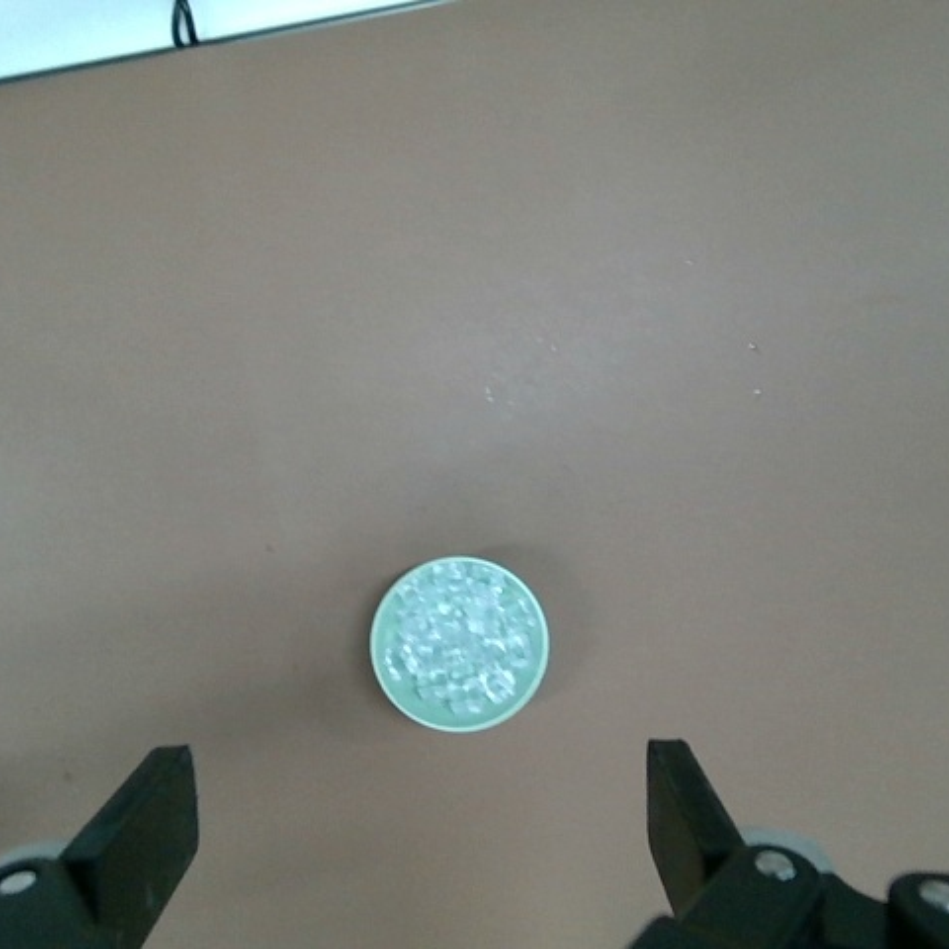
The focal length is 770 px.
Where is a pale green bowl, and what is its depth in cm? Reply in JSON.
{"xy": [431, 712], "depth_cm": 59.1}
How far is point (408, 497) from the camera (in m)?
0.625
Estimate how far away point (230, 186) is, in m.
0.607
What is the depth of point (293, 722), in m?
0.628
